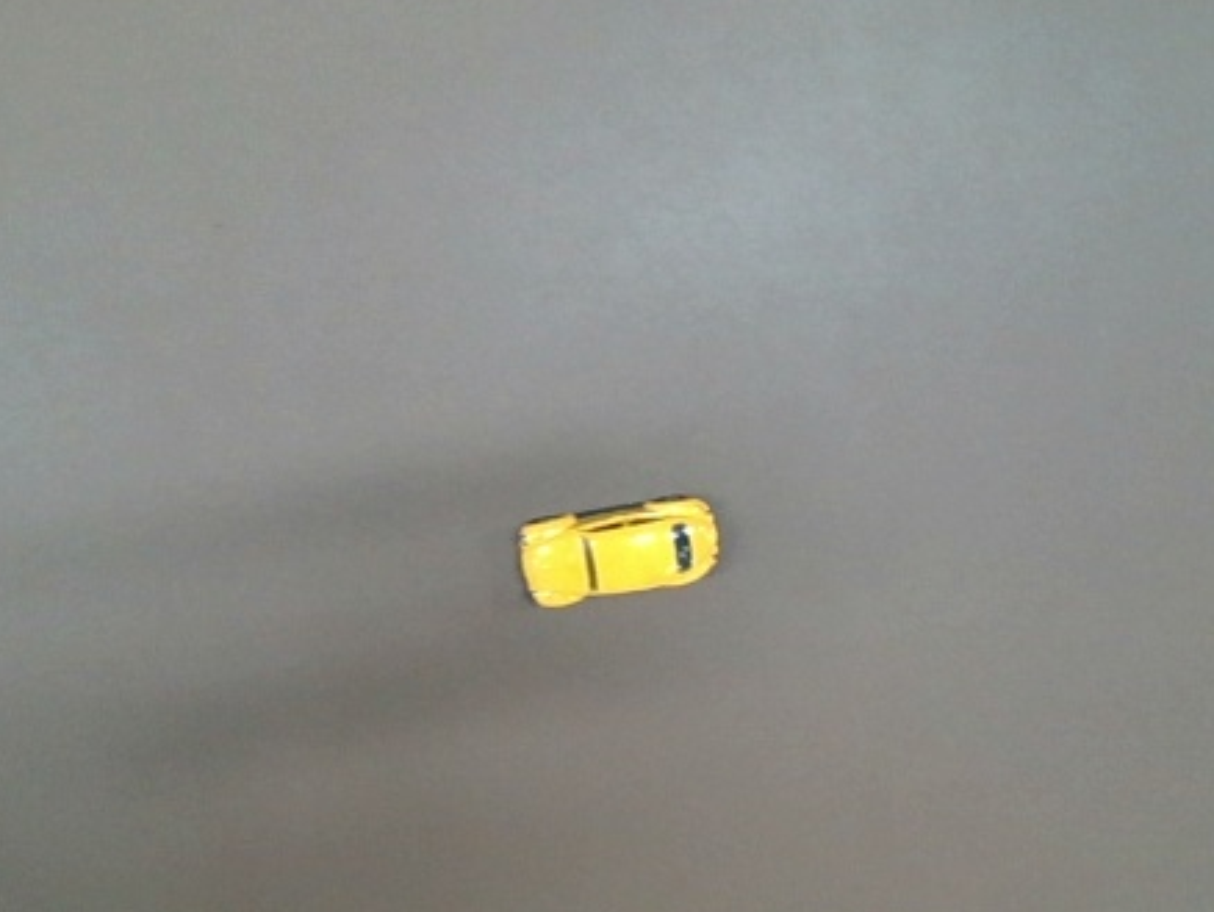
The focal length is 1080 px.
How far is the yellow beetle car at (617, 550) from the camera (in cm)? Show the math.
True span ≈ 10.8 cm
Edge pixels: (521, 567), (718, 533)
Apparent span = sqrt((718 - 521)^2 + (567 - 533)^2) = 200 px
Distance from the camera = focal length * true span / apparent span = 1080 * 10.8 / 200 = 58.3 cm
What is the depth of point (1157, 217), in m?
0.565
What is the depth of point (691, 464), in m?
0.595
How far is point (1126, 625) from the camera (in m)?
0.611
